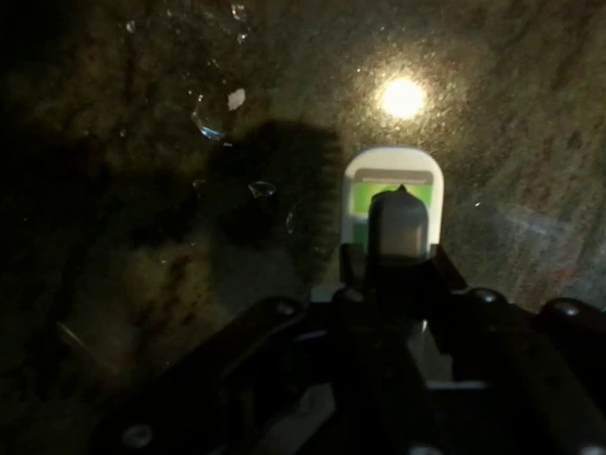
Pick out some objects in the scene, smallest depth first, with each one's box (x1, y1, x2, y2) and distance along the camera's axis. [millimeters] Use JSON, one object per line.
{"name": "small white crumb", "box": [227, 88, 246, 111], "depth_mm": 231}
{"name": "clear plastic piece", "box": [191, 95, 227, 141], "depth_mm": 232}
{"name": "clear plastic piece", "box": [248, 181, 277, 199], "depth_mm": 248}

